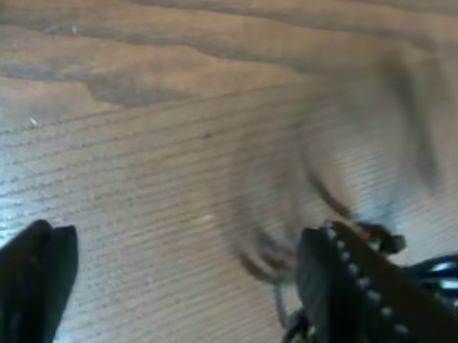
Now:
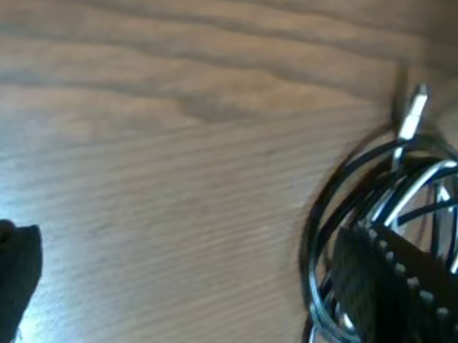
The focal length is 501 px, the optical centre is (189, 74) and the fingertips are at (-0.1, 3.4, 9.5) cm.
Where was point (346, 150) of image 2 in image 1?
[299, 131]
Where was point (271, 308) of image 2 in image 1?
[221, 302]
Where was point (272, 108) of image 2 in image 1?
[203, 88]
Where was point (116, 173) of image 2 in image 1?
[19, 166]
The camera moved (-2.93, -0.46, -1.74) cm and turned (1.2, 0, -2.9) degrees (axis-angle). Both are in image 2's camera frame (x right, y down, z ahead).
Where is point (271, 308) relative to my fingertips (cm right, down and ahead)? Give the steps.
In image 1: (221, 302)
Lens distortion: small
Without the rotation = (221, 302) rotated by (-1.2, 0, 2.9) degrees = (209, 316)
Shift in x = 209 - 271 = -62 px
Pixels from centre = 209 - 189 = 20 px
Depth = (focal length · move right - pixels from centre · move ahead) / shift = (501 · (-2.93) - 20 · (-1.74)) / (-62) = (-1467.93 - (-34.8)) / (-62) = -1433.13 / (-62) = 23.1 cm
Right of the camera = (x - centre x) · depth / focal length = (271 - 189) · 23.1 / 501 = 3.8 cm
Down from the camera = (y - centre y) · depth / focal length = (308 - 74) · 23.1 / 501 = 10.8 cm
From the fingertips = (right, down, depth) - fingertips = (3.8, 10.8, 23.1) - (-0.1, 3.4, 9.5) = (3.9, 7.4, 13.6) cm
Between the fingers? no
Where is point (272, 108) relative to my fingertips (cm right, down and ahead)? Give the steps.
In image 1: (203, 88)
Lens distortion: small
Without the rotation = (203, 88) rotated by (-1.2, 0, 2.9) degrees = (202, 99)
Shift in x = 202 - 272 = -70 px
Pixels from centre = 202 - 189 = 13 px
Depth = (focal length · move right - pixels from centre · move ahead) / shift = (501 · (-2.93) - 13 · (-1.74)) / (-70) = (-1467.93 - (-22.62)) / (-70) = -1445.31 / (-70) = 20.6 cm
Right of the camera = (x - centre x) · depth / focal length = (272 - 189) · 20.6 / 501 = 3.4 cm
Down from the camera = (y - centre y) · depth / focal length = (108 - 74) · 20.6 / 501 = 1.4 cm
From the fingertips = (right, down, depth) - fingertips = (3.4, 1.4, 20.6) - (-0.1, 3.4, 9.5) = (3.5, -2.0, 11.1) cm
Between the fingers? no
